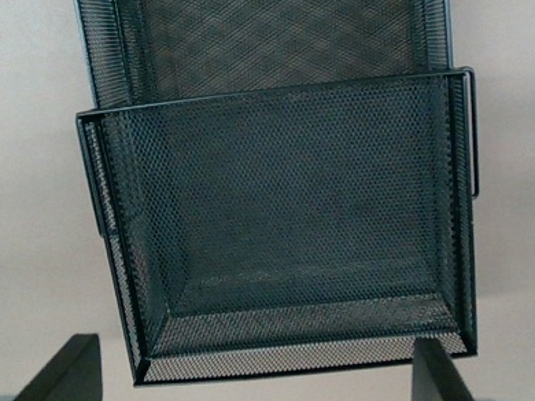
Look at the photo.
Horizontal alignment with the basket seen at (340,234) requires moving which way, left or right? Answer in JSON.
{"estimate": "right"}
